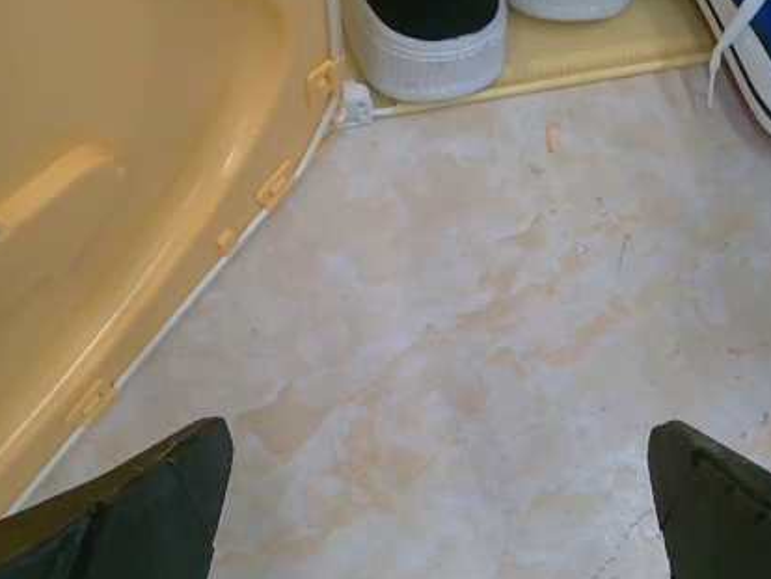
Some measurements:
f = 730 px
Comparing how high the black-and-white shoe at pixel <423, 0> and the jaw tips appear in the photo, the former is higher.
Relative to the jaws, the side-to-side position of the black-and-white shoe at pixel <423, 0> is 0.01 meters to the left.
